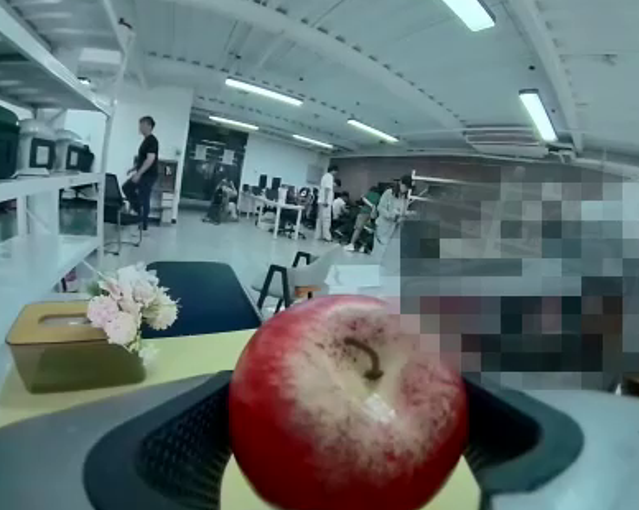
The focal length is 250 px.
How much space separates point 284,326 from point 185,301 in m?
0.719

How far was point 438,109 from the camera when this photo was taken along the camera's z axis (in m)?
3.390

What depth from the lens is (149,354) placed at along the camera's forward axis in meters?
0.415

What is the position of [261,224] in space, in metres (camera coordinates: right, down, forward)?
(-1.333, -0.691, 5.604)

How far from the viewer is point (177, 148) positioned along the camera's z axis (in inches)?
181.98

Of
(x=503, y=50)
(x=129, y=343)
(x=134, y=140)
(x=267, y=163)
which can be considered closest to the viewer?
(x=129, y=343)

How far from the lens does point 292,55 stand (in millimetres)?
2836

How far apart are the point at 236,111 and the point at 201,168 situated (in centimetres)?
155.4

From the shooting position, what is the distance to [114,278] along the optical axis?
0.297 meters

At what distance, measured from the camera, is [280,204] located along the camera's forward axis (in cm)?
494.6

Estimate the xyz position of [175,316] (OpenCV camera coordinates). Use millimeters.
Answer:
(-243, 104, 388)

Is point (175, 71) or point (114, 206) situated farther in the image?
point (175, 71)

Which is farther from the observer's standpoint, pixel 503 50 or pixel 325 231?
pixel 325 231

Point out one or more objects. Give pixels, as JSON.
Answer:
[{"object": "round red apple", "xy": [346, 407]}]

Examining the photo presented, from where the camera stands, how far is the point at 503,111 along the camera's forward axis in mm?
2844

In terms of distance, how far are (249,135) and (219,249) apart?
3.119m

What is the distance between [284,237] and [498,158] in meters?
4.531

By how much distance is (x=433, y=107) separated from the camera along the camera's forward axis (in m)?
3.345
